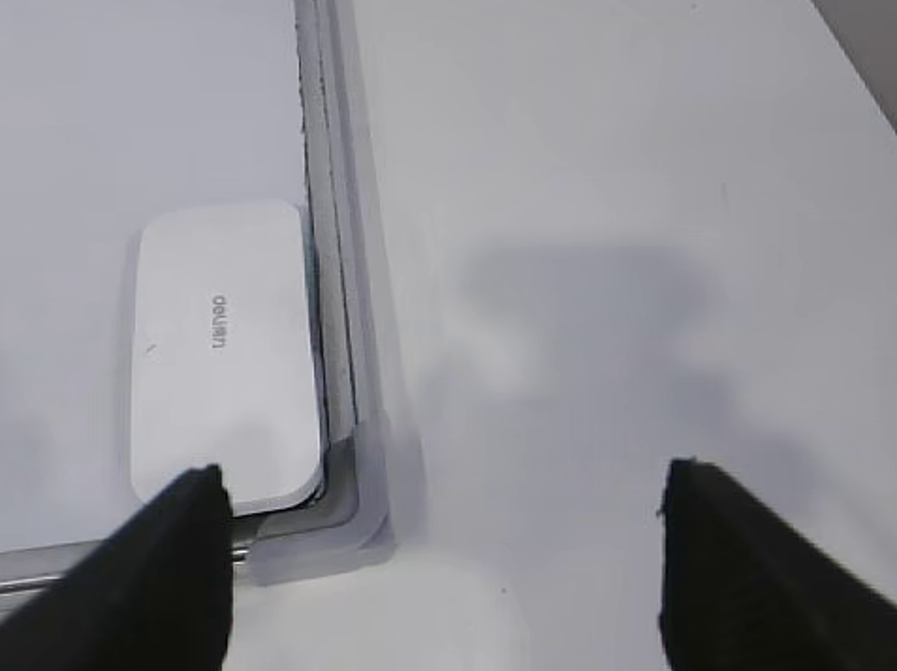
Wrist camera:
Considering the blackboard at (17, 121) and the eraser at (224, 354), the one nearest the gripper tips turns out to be the eraser.
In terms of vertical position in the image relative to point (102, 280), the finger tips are further down.
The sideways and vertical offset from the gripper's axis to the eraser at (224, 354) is 7.2 cm to the left and 6.6 cm down.
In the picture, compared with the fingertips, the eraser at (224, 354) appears higher.
